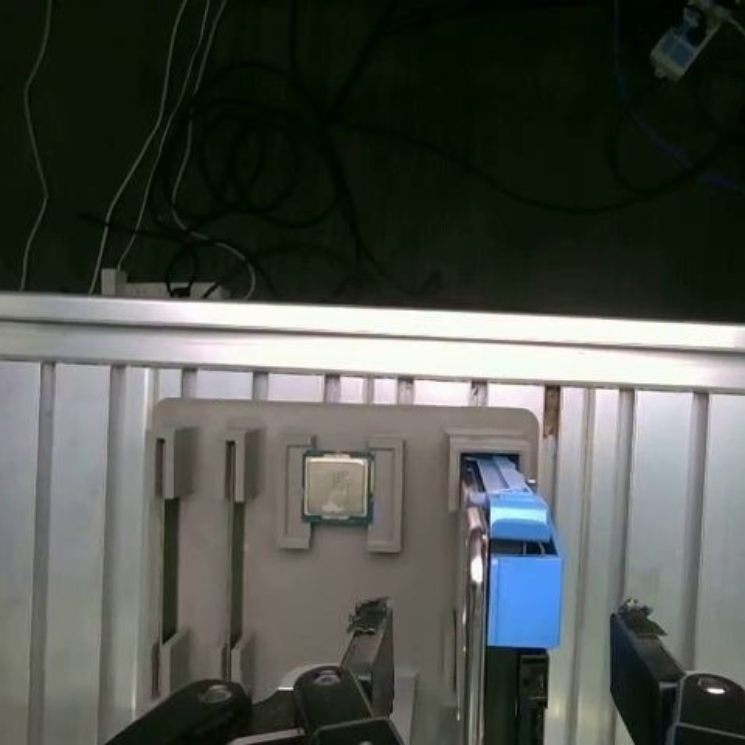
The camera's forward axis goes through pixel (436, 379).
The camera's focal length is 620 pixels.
- Tell me the x, y and z of the processor chip as seen from the camera, in cm, with x right, y down, z forward.
= (-5.0, 5.5, 31.6)
- If the camera's axes are x right, y down, z forward, what are the coordinates of the disk relative to the camera, in cm?
= (2.1, 6.2, 17.4)
